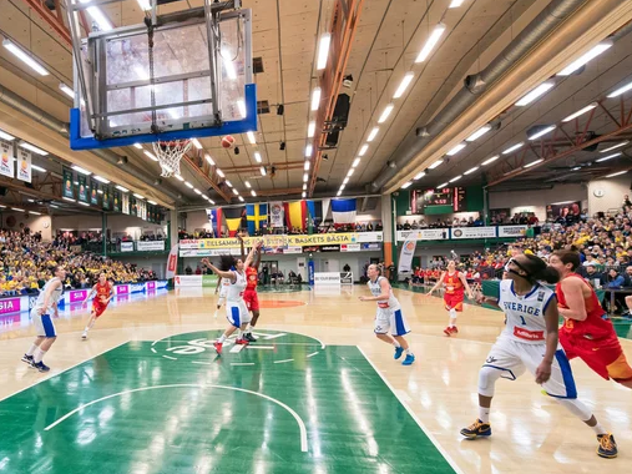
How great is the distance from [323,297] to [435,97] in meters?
10.4

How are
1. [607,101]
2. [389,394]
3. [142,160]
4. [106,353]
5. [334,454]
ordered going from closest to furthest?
[334,454] < [389,394] < [106,353] < [607,101] < [142,160]

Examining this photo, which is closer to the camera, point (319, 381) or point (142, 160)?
point (319, 381)

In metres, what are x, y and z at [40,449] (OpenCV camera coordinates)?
(-2.68, 2.07, 3.33)

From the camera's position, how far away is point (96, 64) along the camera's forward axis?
200 inches

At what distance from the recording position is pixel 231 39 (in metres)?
5.05

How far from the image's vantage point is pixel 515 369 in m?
3.43

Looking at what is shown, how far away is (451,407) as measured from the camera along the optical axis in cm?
434

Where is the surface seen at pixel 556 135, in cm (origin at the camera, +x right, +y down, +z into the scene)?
(1234, -522, 1852)

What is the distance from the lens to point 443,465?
3.08 m

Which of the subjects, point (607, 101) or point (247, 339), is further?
point (607, 101)

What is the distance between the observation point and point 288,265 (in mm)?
32103

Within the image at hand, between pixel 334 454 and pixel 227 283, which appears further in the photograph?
pixel 227 283

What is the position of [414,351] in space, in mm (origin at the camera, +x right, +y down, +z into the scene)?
(1963, 2286, 7083)

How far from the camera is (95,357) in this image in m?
6.78

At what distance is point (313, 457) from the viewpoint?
3.24m

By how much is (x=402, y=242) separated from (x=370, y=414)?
2570cm

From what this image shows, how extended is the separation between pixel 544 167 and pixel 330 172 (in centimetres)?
1424

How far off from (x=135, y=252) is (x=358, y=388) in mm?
30306

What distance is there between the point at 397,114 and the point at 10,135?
14.4 meters

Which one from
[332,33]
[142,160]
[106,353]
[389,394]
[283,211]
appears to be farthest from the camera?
[283,211]

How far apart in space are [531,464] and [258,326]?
7732 mm

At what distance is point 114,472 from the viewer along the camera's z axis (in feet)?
9.80
